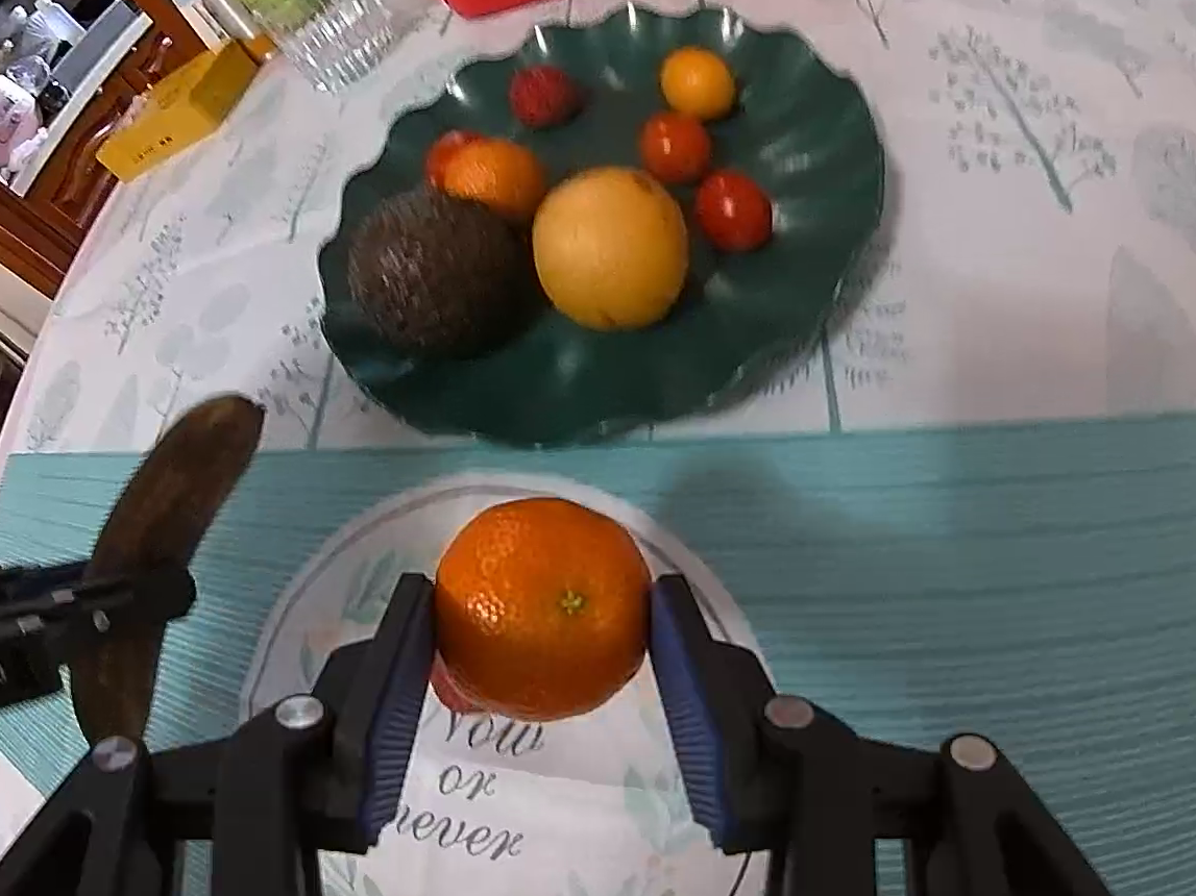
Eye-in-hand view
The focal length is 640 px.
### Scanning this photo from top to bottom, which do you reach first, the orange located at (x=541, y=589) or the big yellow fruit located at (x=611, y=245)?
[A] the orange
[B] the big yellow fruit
[B] the big yellow fruit

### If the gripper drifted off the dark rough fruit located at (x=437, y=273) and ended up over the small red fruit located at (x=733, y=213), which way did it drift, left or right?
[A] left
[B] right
[B] right

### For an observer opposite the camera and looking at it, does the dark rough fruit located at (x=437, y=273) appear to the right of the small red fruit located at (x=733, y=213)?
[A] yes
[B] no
[A] yes

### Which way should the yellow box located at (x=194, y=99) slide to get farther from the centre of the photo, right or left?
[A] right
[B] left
[B] left

